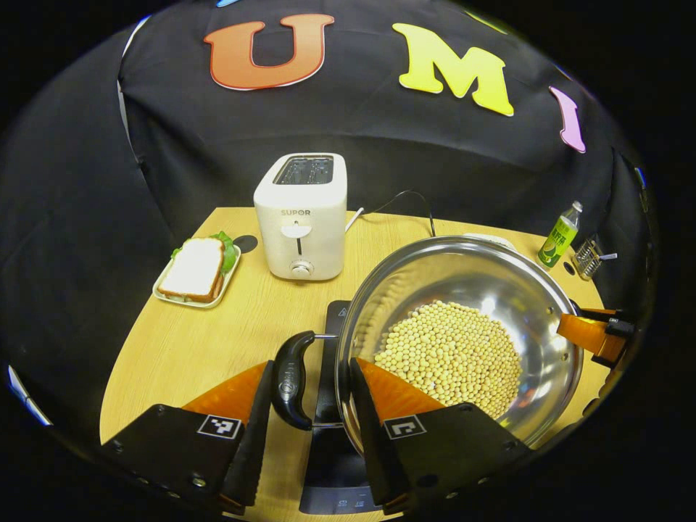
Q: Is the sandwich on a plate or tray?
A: Yes, it is.
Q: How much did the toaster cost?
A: I can't tell the toaster's price from a photo.
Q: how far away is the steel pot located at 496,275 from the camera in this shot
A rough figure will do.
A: 236 mm.
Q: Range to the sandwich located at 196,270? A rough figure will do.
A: 285 mm.
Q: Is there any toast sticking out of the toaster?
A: No, nothing is sticking out of the toaster.
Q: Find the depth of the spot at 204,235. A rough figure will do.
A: 407 mm.
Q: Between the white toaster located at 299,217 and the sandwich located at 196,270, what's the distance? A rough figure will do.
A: 182 mm.
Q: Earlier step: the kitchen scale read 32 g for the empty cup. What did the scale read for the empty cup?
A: The scale read 32 g for the empty cup.
